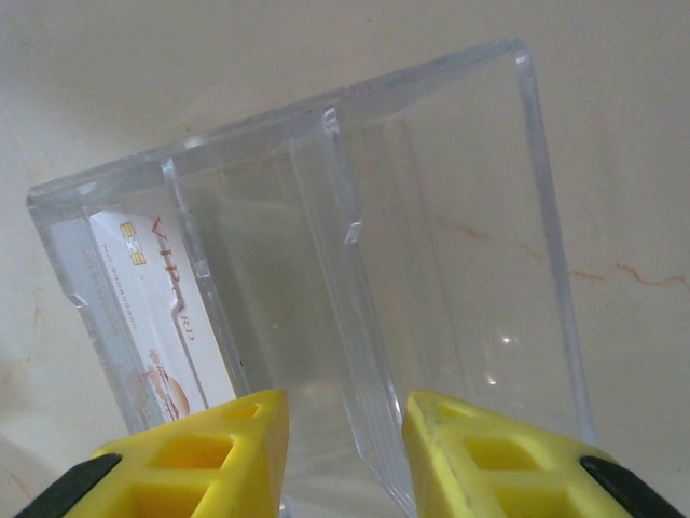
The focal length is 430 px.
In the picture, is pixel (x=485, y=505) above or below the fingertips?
below

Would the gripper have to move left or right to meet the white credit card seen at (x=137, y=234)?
left

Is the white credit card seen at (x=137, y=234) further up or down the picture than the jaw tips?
up

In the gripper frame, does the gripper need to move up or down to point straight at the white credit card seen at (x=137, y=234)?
up

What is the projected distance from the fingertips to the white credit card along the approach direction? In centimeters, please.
4.9 cm

